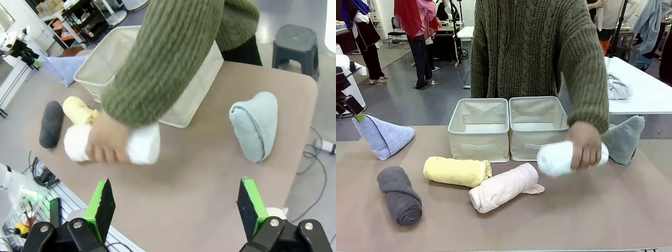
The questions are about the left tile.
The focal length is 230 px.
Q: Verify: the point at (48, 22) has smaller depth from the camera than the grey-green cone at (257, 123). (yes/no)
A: No
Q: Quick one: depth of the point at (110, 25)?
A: The camera is 315.6 centimeters from the point at (110, 25).
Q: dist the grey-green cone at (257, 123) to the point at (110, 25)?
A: About 329.6 centimeters.
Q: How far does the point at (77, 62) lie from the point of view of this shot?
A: The camera is 101.6 centimeters from the point at (77, 62).
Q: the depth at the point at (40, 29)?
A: 374.5 centimeters, roughly.
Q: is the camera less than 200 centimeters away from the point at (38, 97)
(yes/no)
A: No
